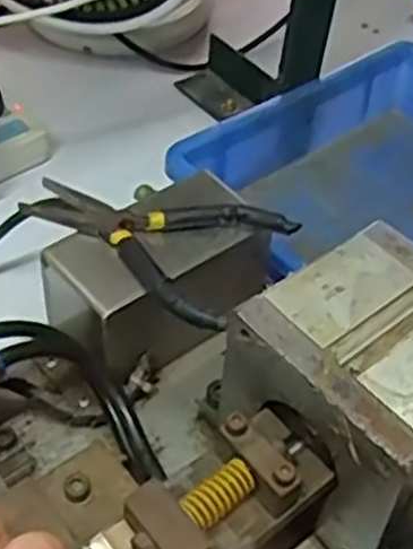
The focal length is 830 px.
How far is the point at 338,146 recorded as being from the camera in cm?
62.5

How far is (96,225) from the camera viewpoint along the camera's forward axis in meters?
0.395

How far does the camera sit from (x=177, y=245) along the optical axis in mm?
407

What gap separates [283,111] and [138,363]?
0.236 metres

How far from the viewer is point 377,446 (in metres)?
0.301

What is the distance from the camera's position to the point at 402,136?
25.19 inches

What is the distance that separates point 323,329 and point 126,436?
0.109m

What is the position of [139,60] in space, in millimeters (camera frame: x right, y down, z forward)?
(-55, -176, 669)

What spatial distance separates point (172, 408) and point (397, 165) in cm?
30.5

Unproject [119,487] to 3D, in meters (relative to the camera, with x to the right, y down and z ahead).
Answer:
(-0.033, 0.081, 0.324)

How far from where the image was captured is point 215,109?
2.120 feet

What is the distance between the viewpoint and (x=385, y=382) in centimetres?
31.7

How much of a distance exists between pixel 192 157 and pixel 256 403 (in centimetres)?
20.8

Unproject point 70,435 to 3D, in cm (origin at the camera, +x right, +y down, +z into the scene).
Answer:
(-6.4, 7.5, 40.0)

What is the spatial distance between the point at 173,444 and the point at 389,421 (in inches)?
5.09

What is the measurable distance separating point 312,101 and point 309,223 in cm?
9.0

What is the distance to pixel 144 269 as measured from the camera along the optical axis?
14.94 inches

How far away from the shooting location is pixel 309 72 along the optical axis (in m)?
0.589
